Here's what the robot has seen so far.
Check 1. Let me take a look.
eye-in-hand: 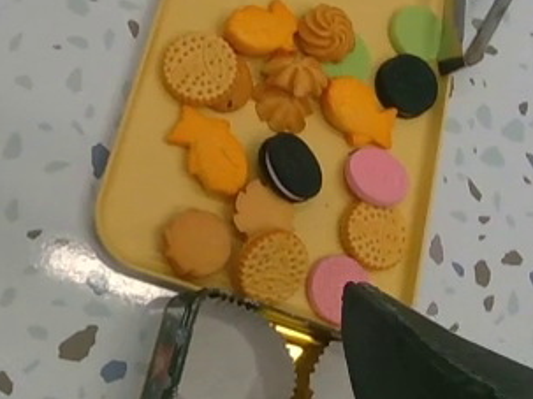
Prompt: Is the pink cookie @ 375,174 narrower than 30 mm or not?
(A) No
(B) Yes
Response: A

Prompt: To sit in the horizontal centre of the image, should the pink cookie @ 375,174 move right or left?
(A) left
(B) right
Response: A

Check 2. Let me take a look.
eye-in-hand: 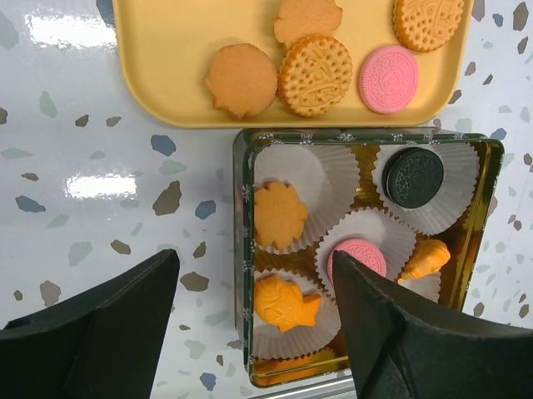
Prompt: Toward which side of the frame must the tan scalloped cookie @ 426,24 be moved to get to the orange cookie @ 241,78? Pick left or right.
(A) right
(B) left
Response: B

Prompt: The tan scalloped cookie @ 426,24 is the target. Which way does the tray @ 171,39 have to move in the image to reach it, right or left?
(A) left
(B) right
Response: B

